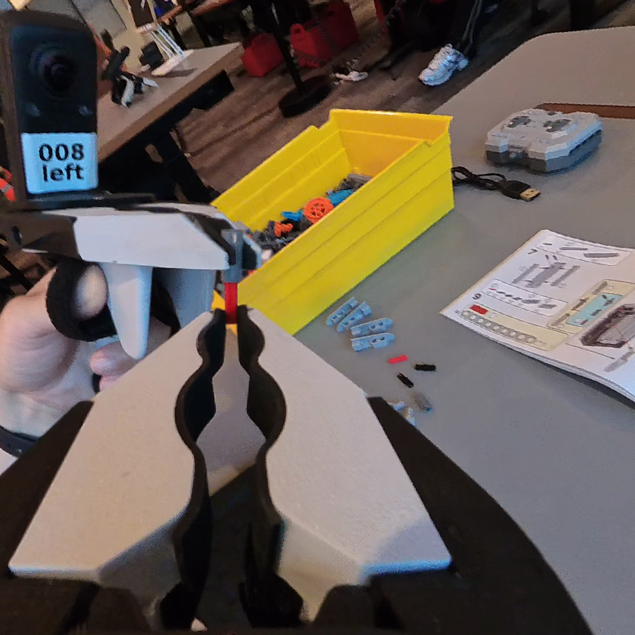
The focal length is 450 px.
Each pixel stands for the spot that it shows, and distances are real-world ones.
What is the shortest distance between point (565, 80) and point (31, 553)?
757 millimetres

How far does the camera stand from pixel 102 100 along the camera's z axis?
2219 millimetres

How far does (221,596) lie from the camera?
0.988 ft

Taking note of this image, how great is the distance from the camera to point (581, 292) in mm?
400

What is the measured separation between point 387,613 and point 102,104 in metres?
2.549

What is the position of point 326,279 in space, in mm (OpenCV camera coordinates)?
(2, -38, 493)

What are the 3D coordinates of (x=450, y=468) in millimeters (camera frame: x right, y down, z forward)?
(22, 27, 83)

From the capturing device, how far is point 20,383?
212mm

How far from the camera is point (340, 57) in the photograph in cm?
368.7

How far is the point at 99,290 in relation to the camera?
175 mm

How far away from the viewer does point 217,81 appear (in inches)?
65.93

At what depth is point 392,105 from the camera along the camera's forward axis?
2662 millimetres

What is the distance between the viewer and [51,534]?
0.060 metres

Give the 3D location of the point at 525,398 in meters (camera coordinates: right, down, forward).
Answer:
(0.144, 0.061, 0.358)
